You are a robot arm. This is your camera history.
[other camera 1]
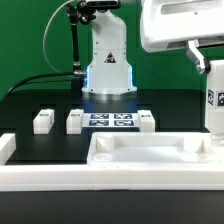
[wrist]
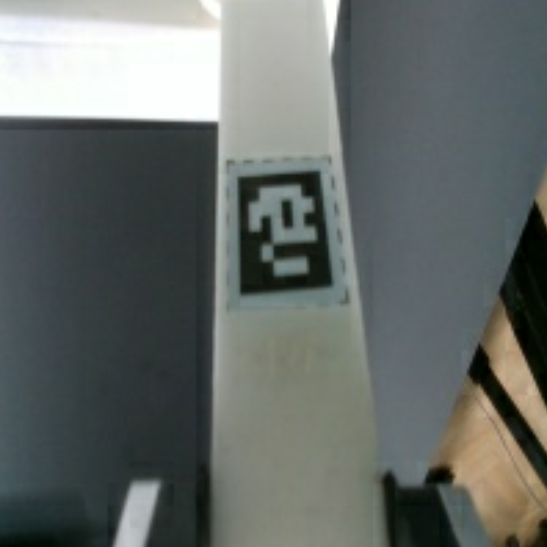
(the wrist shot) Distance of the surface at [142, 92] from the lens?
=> 190 mm
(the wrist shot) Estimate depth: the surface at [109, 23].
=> 177 mm
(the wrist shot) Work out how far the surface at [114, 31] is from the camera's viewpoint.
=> 179 mm
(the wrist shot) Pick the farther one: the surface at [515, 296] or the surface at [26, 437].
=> the surface at [515, 296]
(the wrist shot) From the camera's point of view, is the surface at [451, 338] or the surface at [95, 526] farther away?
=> the surface at [95, 526]
